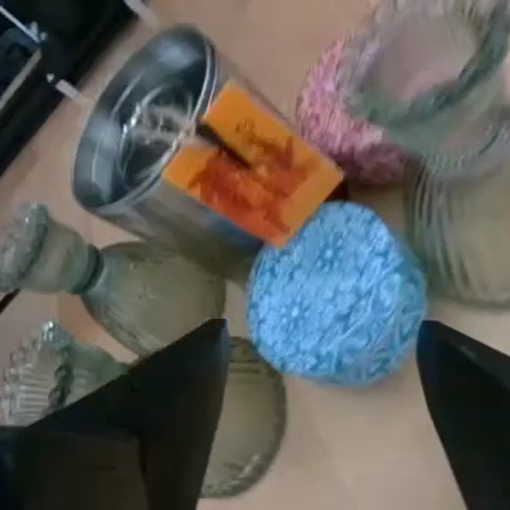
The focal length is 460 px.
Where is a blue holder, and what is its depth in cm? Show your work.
Pixel: (335, 289)
Edge pixels: (265, 358), (407, 252)
Size in the image = sqrt((407 - 265)**2 + (358 - 252)**2) = 177 px
Real size ~ 6.0 cm
Depth = focal length * real size / size in the image = 460 * 6.0 / 177 = 15.6 cm
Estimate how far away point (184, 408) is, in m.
0.07
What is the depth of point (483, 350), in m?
0.09
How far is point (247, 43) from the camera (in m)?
0.31
